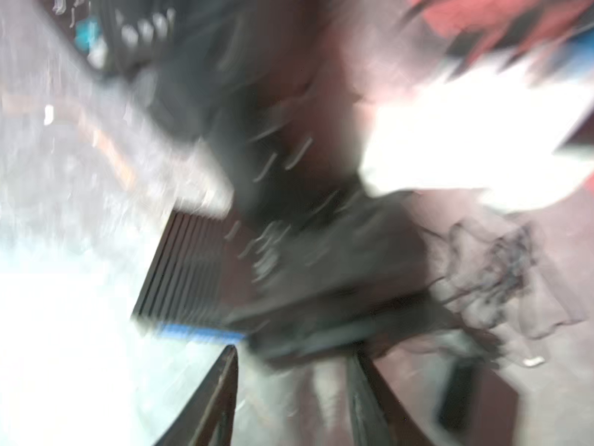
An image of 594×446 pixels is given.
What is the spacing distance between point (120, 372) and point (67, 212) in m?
0.10

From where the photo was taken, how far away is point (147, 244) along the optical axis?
0.16 m

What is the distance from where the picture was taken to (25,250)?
141 millimetres

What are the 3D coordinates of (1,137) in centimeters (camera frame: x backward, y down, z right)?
(-16.0, -5.4, -20.0)

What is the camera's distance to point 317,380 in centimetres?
16.0

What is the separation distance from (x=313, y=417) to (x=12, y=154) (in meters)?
0.25

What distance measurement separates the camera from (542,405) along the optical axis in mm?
198

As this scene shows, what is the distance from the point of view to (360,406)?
0.225 feet

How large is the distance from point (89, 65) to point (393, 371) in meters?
0.33

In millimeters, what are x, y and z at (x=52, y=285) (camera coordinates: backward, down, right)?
(-139, 34, -141)

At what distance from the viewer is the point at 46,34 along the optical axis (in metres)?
0.20

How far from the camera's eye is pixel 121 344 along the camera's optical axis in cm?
13.8

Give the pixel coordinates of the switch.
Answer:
(191, 270)

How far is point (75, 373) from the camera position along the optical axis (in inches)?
5.05

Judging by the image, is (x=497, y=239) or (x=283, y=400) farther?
(x=497, y=239)

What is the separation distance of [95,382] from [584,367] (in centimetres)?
36.0

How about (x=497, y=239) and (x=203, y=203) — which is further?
(x=497, y=239)

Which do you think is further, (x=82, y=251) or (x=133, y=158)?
(x=133, y=158)
